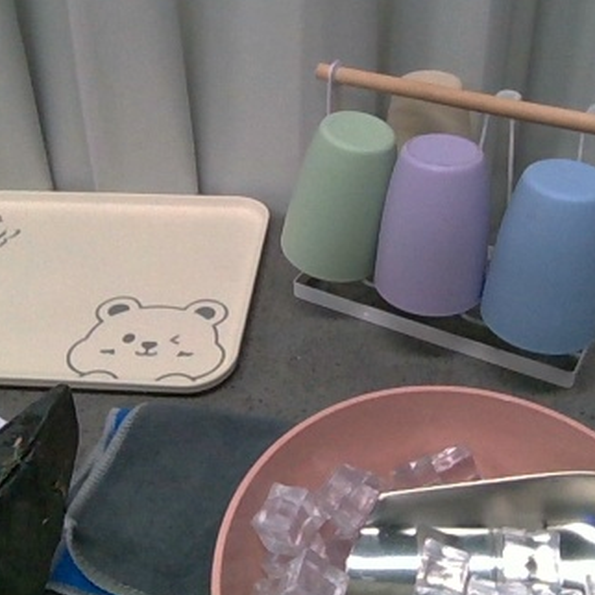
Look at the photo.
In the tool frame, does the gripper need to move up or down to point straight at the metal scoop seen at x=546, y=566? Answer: The gripper should go down.
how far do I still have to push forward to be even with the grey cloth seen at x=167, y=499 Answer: 211 mm more.
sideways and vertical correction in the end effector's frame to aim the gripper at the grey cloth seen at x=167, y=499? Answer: The gripper should go 87 mm to the left and 267 mm down.
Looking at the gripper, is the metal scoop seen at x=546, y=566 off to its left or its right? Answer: The metal scoop seen at x=546, y=566? right.
